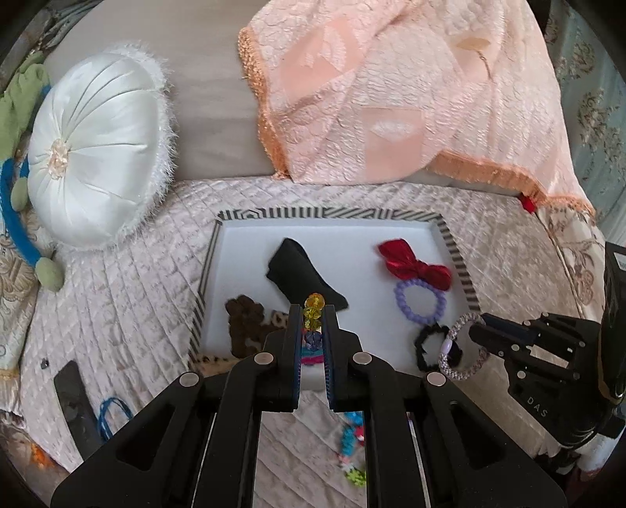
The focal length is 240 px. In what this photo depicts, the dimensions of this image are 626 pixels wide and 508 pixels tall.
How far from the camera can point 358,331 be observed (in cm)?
25.9

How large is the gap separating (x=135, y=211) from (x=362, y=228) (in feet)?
1.159

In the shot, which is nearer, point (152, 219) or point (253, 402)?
point (253, 402)

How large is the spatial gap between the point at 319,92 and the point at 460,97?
0.236 m

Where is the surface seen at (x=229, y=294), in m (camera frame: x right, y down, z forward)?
(-0.099, 0.047, 0.281)

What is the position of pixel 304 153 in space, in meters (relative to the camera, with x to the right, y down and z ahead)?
(-0.008, -0.171, 0.376)

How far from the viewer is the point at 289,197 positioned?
39.2 cm

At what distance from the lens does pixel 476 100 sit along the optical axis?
0.903 ft

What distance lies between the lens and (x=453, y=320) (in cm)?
26.4

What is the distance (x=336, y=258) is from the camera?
31.5 cm

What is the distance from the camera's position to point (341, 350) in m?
0.084

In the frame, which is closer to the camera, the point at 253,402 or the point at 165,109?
the point at 253,402

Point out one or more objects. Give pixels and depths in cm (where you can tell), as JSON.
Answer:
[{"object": "brown scrunchie", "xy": [247, 317], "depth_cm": 24.7}, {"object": "phone", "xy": [74, 403]}, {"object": "blue band", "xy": [112, 414]}, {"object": "multicoloured bead bracelet", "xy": [313, 307]}, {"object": "peach cloth", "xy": [391, 86], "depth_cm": 29.8}, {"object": "white tray", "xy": [313, 242], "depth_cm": 33.0}]

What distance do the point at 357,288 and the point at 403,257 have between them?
0.073 m

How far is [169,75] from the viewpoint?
273mm

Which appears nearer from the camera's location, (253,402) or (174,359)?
(253,402)

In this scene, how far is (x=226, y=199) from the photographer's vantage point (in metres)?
0.396

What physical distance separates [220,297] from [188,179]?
1.024 feet
